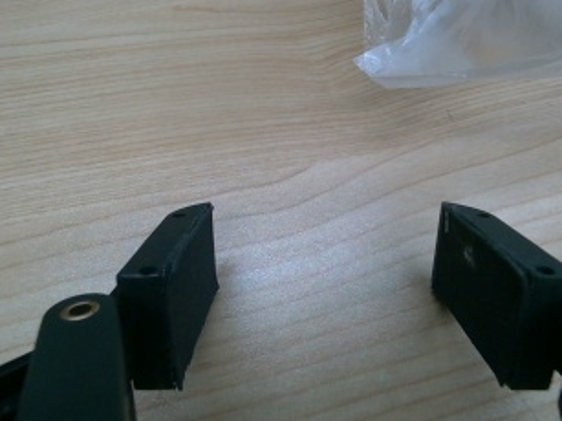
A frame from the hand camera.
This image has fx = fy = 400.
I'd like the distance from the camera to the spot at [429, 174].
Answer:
12.5 centimetres
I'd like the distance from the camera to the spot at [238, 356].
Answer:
9.8 centimetres
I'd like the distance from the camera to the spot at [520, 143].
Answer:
13.1 centimetres
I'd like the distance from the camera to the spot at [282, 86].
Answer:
14.6 centimetres
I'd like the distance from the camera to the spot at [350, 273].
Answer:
10.9 centimetres
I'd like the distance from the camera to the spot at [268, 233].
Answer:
11.6 centimetres
